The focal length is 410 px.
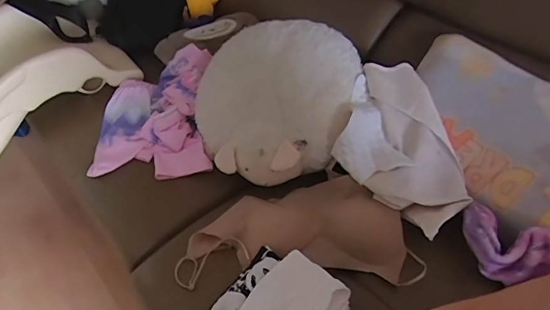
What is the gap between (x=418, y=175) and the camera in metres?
0.664

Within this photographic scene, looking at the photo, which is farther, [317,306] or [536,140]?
[536,140]

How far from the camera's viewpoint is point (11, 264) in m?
1.173

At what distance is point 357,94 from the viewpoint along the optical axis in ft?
2.490

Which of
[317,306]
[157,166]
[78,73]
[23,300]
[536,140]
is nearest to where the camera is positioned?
[317,306]

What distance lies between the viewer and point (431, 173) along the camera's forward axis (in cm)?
66.8

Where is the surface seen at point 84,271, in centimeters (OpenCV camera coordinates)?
(-52.5, 32.2, 113.9)

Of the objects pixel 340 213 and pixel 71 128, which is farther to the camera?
pixel 71 128

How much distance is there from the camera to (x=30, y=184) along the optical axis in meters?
1.420

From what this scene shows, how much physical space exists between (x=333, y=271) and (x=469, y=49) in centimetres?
46.4

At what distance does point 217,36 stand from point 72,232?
0.733 metres

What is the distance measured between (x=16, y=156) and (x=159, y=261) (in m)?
1.073

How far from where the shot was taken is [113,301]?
1077mm

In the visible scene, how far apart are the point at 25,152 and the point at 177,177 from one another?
3.226 feet

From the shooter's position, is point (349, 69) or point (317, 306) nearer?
point (317, 306)

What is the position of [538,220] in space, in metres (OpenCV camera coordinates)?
(0.396, 0.098, 0.623)

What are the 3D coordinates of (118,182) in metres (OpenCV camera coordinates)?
(-0.315, 0.056, 0.833)

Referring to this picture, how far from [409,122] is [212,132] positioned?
36.0 centimetres

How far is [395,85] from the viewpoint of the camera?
745mm

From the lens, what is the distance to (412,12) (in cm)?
86.7

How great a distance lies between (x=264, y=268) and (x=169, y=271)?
209mm

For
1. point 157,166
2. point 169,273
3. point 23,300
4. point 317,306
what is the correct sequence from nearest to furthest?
point 317,306 → point 169,273 → point 157,166 → point 23,300

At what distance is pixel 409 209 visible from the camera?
678 mm
